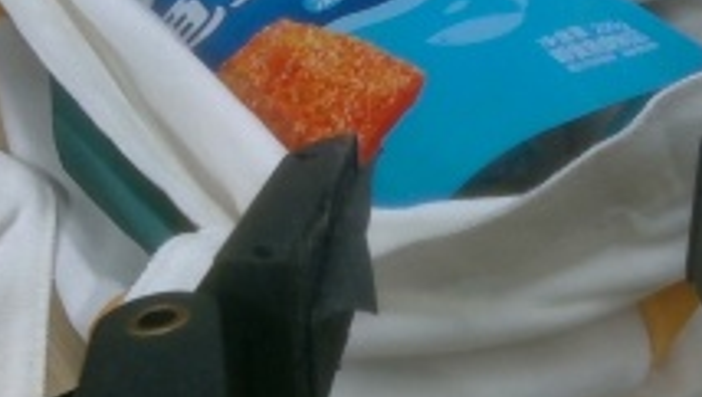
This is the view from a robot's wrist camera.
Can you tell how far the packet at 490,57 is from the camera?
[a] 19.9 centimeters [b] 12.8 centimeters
a
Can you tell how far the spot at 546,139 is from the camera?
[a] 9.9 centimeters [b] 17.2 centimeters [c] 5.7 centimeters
b
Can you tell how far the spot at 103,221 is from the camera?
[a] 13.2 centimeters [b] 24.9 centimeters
b
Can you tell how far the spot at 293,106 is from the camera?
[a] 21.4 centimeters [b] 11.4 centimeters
a
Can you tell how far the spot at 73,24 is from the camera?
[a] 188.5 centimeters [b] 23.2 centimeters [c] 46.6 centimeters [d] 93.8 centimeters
b
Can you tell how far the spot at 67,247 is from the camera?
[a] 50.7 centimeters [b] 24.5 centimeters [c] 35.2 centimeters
b
